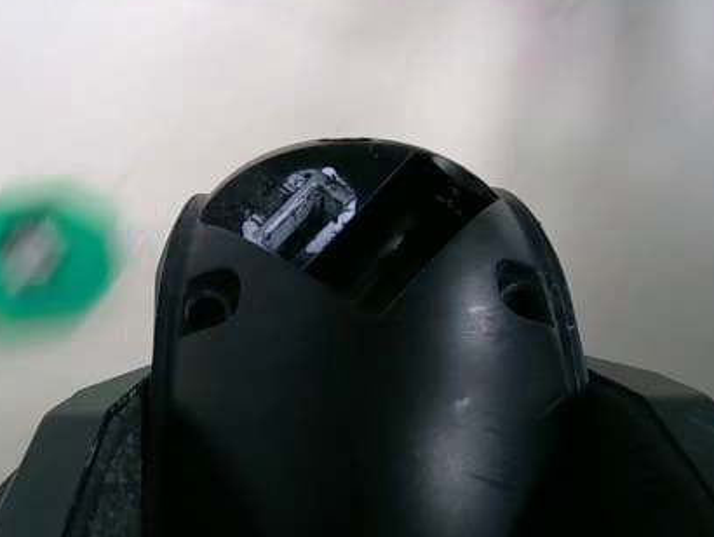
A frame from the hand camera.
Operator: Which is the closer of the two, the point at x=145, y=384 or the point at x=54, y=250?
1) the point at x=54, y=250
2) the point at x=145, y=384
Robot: 2)
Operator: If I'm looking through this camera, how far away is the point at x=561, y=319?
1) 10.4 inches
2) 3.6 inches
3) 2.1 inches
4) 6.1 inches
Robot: 2)
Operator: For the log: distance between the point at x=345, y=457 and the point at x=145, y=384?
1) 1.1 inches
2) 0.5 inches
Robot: 1)
